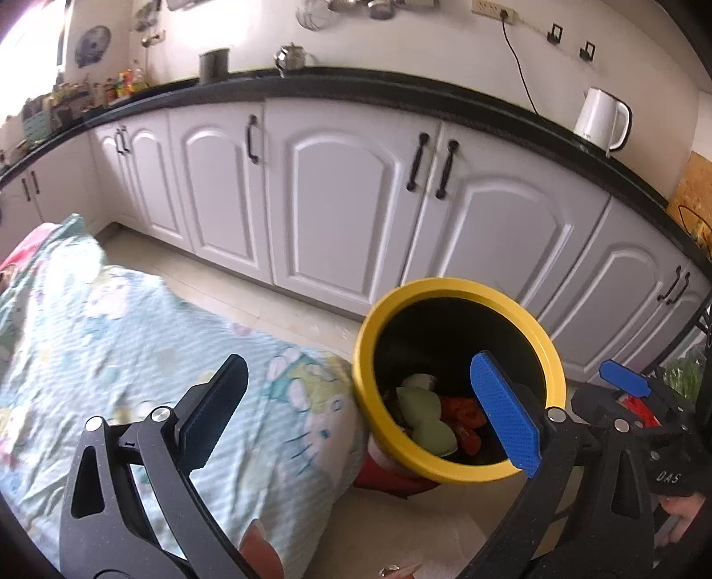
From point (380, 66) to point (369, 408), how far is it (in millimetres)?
1099

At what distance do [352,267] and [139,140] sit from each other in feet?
3.074

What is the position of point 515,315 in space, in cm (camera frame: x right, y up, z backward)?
(22.7, -4.4, -34.1)

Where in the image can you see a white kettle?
(603,118)

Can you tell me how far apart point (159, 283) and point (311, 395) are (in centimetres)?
20.7

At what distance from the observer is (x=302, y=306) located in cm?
97.3

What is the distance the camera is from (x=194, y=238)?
35.68 inches

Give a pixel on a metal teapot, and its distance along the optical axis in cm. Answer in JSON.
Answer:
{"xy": [292, 56], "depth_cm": 73.6}

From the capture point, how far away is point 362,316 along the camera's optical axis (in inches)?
34.93

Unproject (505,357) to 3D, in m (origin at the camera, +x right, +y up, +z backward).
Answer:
(0.228, -0.112, -0.362)

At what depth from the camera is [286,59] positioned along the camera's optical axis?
28.92 inches

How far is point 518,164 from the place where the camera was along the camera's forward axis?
0.420 meters

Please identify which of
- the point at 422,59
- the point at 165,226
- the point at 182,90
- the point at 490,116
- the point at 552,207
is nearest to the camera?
the point at 490,116

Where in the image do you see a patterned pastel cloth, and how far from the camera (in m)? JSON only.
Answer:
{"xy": [147, 339], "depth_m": 0.192}

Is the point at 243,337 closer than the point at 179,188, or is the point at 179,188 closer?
the point at 243,337

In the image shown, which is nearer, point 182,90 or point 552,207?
point 552,207

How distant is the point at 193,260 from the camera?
3.495ft

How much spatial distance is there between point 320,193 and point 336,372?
0.478 metres

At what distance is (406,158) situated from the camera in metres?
0.501

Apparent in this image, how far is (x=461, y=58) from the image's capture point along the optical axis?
677mm
